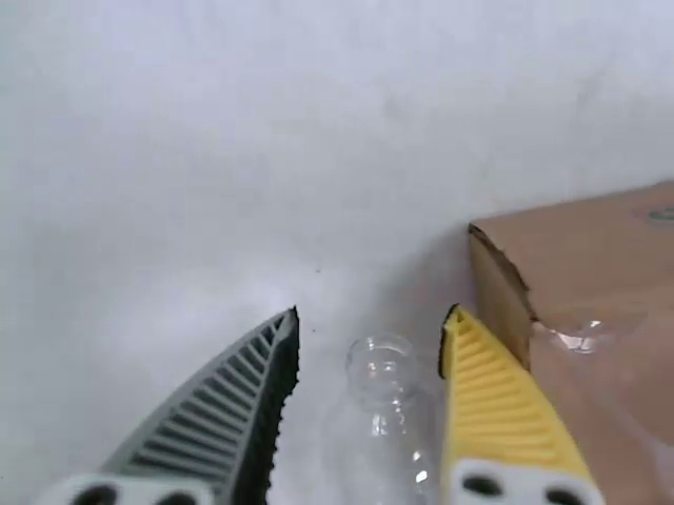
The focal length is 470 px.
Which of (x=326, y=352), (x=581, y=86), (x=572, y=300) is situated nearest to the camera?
(x=572, y=300)

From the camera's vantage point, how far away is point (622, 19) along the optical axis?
11.3cm

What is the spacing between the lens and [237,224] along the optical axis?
12.9cm

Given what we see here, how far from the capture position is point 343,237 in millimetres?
131

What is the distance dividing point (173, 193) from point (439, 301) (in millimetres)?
80

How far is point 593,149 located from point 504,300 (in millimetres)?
49

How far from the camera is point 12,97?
11.6 cm

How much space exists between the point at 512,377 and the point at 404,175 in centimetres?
5.6

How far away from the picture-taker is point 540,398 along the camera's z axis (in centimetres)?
9.6

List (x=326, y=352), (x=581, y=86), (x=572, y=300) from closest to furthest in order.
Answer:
(x=572, y=300) → (x=581, y=86) → (x=326, y=352)

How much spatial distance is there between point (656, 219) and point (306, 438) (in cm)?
11.7

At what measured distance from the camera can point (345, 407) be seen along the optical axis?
5.95 inches

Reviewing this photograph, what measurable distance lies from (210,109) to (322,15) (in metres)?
0.035

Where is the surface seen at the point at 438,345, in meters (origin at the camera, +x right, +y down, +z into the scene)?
(0.031, 0.027, 0.142)

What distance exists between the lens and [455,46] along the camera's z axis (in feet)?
0.376

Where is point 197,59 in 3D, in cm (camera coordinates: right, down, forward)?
(-3.3, -4.7, 11.4)

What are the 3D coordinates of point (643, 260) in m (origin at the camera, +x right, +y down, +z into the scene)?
(0.064, 0.001, 0.099)

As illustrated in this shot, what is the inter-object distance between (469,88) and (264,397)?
0.087 m

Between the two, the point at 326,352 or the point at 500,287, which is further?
the point at 326,352

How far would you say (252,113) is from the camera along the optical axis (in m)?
0.119

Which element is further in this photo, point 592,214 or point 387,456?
point 387,456

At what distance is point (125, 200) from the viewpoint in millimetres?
126

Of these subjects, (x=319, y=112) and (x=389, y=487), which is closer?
(x=319, y=112)
